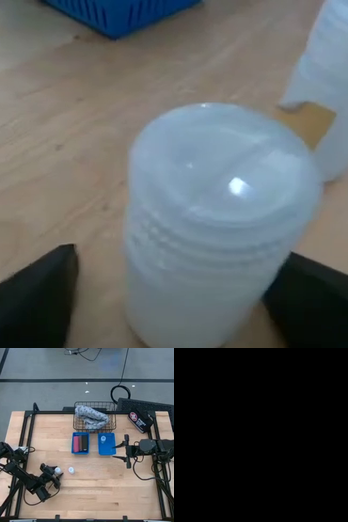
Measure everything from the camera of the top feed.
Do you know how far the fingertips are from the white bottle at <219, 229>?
about 2.1 inches

